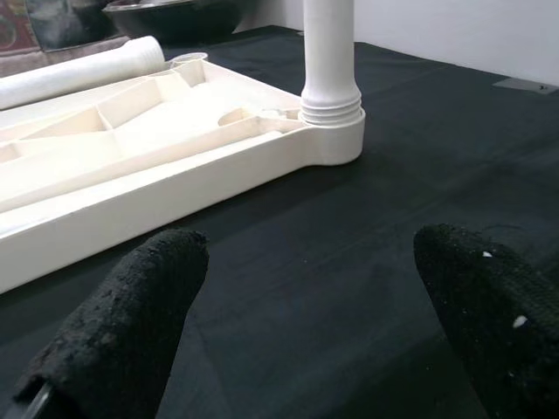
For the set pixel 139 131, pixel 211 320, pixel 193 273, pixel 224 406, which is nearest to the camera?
pixel 193 273

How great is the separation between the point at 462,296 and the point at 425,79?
1.405 ft

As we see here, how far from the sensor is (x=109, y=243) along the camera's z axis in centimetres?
22.6

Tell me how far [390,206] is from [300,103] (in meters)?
0.11

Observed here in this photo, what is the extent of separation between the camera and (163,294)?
0.07 m

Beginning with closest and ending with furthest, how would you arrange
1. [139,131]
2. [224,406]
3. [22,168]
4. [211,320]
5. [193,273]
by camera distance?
[193,273] → [224,406] → [211,320] → [22,168] → [139,131]

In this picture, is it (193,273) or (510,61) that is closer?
(193,273)

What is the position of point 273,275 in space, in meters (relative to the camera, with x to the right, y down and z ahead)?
(-0.005, 0.036, 0.199)

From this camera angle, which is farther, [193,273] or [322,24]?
[322,24]

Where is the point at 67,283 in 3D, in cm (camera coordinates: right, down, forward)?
(-12.8, 4.3, 21.3)

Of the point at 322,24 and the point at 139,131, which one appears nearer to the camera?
the point at 322,24

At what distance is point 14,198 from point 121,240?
97 mm

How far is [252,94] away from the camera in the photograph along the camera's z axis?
36.3 cm

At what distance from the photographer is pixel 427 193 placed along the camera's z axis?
0.801 feet

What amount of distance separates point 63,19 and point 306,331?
1.02m

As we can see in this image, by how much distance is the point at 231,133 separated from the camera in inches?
11.88

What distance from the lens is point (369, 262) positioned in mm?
199

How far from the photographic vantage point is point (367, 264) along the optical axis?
19.9 centimetres

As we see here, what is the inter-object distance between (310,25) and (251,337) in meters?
0.20

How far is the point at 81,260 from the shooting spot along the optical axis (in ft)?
0.74

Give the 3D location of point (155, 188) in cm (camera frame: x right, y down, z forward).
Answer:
(-7.9, -1.3, 22.4)

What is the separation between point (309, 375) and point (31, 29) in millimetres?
1058

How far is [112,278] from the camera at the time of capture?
69 mm
